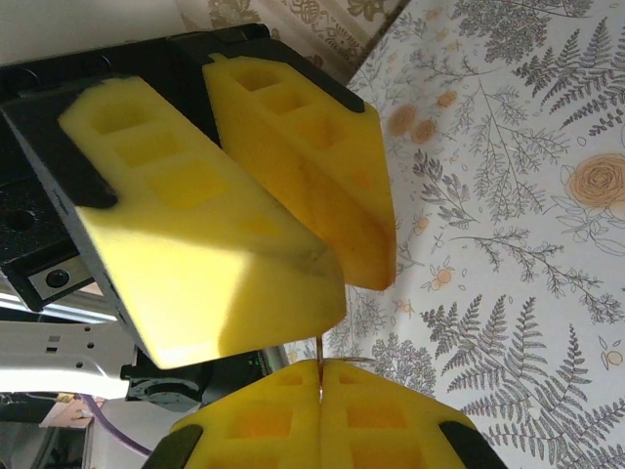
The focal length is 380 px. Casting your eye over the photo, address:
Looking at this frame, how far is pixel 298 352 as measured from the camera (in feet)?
1.378

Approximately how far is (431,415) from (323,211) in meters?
0.041

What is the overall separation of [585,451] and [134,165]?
275 mm

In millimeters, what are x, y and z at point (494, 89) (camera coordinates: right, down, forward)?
(165, -134, 349)

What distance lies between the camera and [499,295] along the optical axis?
28.2cm

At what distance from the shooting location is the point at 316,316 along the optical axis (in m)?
0.059

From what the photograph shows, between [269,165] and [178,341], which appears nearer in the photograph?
[178,341]

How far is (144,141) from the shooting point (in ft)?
0.216

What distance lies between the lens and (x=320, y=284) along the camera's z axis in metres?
0.056

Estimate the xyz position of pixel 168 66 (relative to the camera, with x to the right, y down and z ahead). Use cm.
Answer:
(-4.1, -4.7, 10.6)

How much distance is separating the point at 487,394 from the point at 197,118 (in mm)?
262

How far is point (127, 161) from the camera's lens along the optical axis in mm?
63

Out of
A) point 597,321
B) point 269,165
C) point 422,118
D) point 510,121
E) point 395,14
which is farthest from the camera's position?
point 395,14

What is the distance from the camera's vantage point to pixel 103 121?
0.069m

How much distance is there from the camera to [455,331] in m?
0.297

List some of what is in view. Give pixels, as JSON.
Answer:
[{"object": "thin metal key", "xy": [319, 352]}]

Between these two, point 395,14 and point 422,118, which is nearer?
point 422,118

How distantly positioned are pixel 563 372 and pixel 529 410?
0.033 meters
